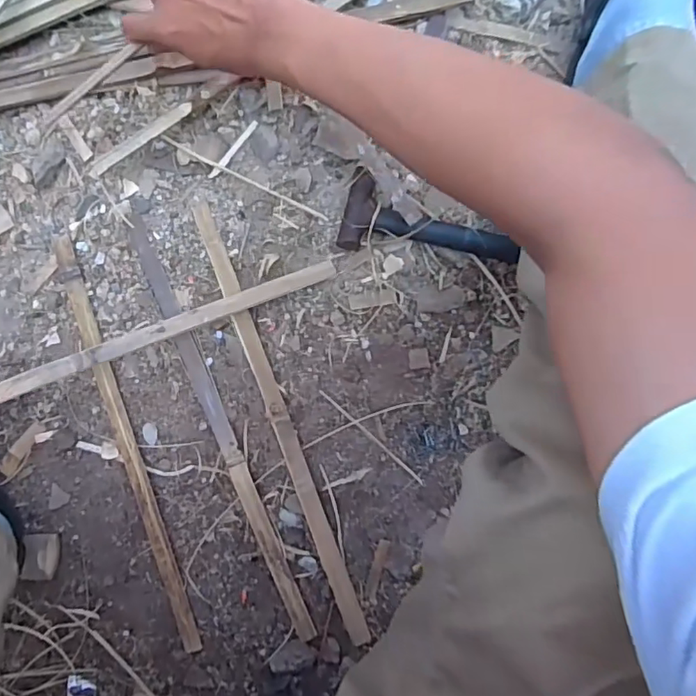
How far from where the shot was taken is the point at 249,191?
0.57 m

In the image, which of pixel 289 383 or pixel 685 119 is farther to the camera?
pixel 289 383

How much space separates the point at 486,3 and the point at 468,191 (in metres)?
0.42

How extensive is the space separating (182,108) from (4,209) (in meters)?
0.23

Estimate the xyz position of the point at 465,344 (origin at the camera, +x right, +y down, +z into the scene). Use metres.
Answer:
(0.121, -0.006, 0.628)

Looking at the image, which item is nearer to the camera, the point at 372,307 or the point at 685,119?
the point at 685,119

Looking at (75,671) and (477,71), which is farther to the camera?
(75,671)

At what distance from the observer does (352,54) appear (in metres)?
0.34

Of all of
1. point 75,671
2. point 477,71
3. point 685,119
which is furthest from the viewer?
point 75,671

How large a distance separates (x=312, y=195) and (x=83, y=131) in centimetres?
26.1

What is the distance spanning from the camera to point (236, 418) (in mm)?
595

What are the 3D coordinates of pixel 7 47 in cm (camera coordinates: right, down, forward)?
(-37.5, -33.1, 51.7)

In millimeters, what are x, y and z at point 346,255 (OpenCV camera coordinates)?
(-9, -104, 599)

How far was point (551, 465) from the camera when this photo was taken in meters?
0.28

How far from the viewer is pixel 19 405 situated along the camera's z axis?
54.5 cm

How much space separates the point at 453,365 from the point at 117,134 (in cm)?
44.9

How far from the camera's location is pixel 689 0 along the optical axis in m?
0.53

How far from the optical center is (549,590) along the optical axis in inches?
10.77

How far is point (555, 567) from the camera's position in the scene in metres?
0.27

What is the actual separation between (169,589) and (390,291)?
0.42 m

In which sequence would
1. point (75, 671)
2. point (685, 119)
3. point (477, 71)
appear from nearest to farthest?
1. point (477, 71)
2. point (685, 119)
3. point (75, 671)

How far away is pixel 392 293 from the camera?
61.1cm

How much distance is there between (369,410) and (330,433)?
0.05 metres
